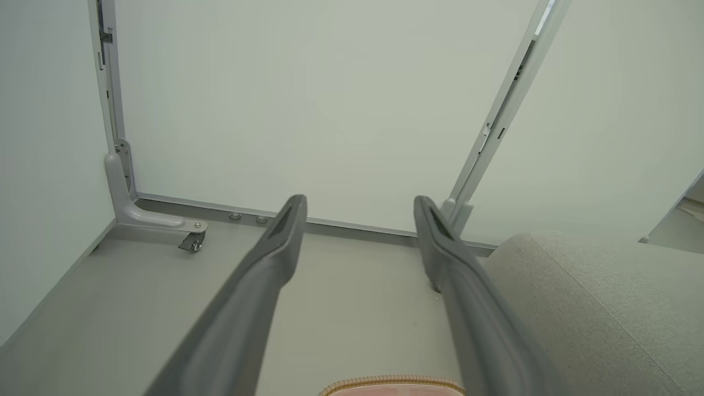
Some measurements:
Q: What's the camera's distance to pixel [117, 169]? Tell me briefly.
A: Roughly 59.6cm from the viewpoint.
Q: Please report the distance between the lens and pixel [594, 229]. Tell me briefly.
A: 103.9cm, roughly.
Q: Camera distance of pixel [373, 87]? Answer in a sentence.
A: The depth is 69.5cm.
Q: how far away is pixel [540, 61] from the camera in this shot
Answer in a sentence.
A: I'd say 70.8cm.
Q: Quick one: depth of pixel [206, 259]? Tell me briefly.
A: Estimated at 72.7cm.
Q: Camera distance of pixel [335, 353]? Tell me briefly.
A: Roughly 59.3cm from the viewpoint.
